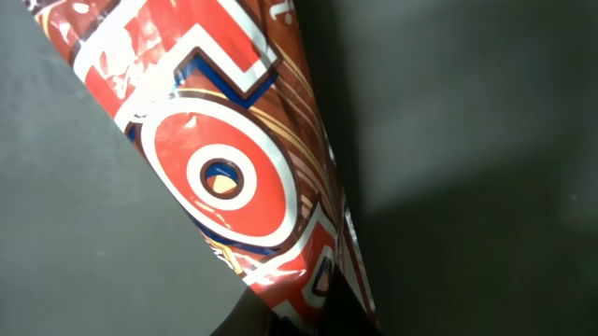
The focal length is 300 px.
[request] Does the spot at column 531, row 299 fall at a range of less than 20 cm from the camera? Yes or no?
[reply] yes
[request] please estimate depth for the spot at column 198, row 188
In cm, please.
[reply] 5.9 cm
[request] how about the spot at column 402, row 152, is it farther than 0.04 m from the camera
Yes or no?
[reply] yes
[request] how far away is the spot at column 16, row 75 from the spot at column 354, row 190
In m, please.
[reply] 0.100 m
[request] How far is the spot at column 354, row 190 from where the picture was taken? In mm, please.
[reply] 93 mm
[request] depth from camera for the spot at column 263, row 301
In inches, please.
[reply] 2.5 in
